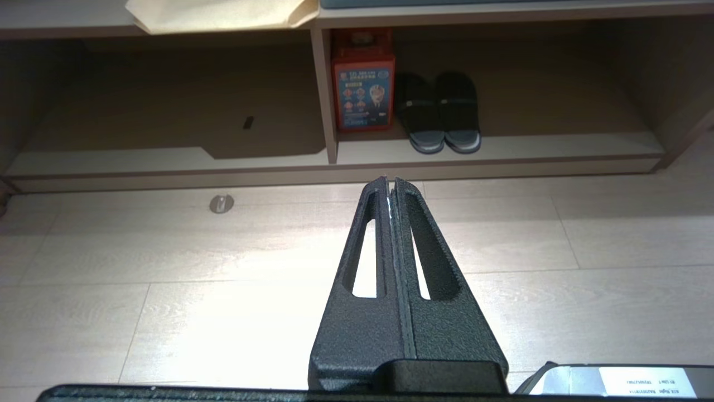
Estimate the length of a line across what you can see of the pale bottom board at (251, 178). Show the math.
True size ≈ 156.2 cm
Opposite edges: (17, 186), (654, 165)
Size in the image = sqrt((654 - 17)^2 + (186 - 165)^2) = 637 px
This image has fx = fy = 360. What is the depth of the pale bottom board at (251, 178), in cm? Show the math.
Distance = focal length * true size / size in the image = 360 * 156.2 / 637 = 88.3 cm
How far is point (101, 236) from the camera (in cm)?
83.8
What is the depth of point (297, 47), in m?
1.093
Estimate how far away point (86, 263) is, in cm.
80.3
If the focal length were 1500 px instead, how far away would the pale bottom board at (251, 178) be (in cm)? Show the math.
Distance = focal length * true size / size in the image = 1500 * 156.2 / 637 = 367.8 cm
